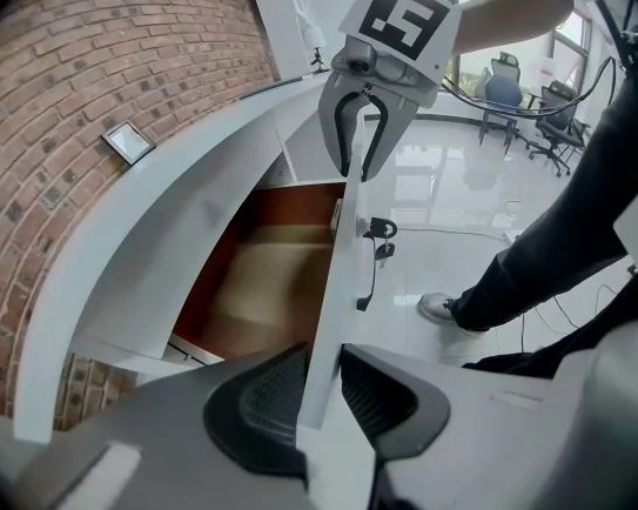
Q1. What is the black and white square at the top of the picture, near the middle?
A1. It is a printed black and white marker attached to a gripper.

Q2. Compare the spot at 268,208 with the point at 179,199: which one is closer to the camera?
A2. The point at 179,199.

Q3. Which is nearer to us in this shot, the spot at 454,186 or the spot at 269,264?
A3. The spot at 269,264.

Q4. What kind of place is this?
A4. It is an indoor room with a shiny white floor and office chairs in the background.

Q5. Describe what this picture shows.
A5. A gripper's jaws are at the edge of an open drawer in white furniture, with a second gripper held above it and a person's legs to the right.

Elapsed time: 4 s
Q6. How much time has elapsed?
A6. 4 seconds

